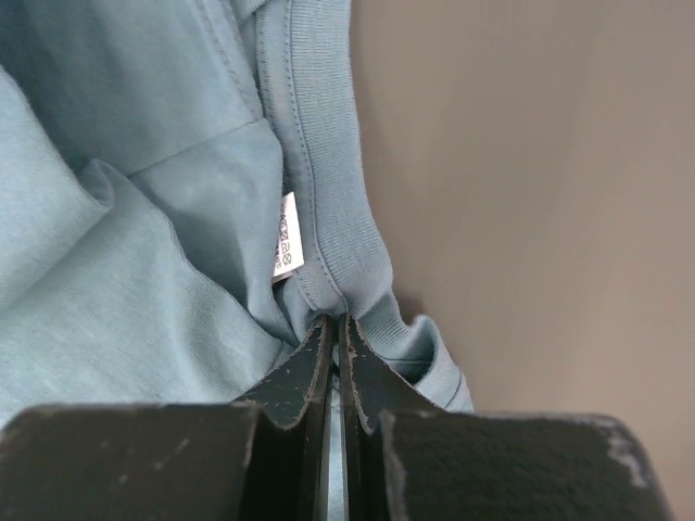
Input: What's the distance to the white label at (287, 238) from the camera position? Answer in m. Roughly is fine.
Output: 0.14 m
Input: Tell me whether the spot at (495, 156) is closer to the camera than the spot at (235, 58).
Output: no
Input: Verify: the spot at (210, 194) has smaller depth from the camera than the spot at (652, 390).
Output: yes
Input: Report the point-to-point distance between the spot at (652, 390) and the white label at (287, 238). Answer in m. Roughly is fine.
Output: 0.18 m
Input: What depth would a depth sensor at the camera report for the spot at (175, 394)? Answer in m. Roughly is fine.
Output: 0.14 m
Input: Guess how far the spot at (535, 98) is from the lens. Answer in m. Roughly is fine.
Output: 0.15 m
